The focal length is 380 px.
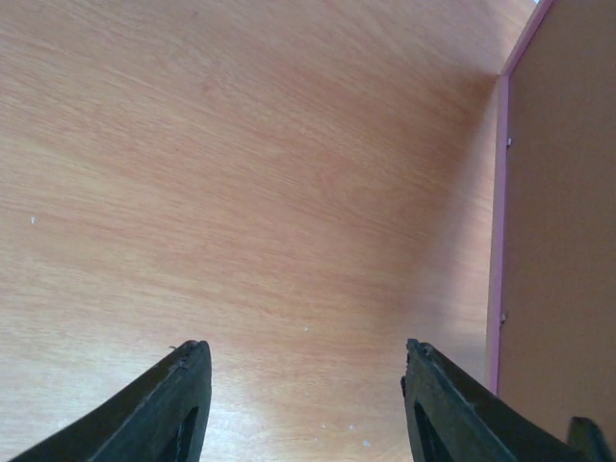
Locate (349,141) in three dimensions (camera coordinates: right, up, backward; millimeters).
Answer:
(44, 84, -369)

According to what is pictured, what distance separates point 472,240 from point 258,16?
34.5 centimetres

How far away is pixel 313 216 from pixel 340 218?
0.030 m

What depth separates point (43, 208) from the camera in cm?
24.6

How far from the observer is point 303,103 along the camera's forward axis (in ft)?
1.122

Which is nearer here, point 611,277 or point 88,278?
point 611,277

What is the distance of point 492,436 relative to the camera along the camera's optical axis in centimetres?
5.3

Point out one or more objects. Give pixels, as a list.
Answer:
- plain brown backing board [564, 212]

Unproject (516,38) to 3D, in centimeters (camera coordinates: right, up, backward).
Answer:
(28.6, 25.6, -50.4)

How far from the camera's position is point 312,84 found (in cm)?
34.6

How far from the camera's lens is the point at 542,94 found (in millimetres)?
331

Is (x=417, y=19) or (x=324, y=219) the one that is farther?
(x=417, y=19)

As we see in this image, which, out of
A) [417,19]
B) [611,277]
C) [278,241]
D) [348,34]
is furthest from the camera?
[417,19]

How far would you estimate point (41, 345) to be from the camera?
246mm

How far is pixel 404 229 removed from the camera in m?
0.407

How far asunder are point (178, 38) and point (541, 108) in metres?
0.311

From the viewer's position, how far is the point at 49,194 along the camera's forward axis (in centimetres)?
24.7

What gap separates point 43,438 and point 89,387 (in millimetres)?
38
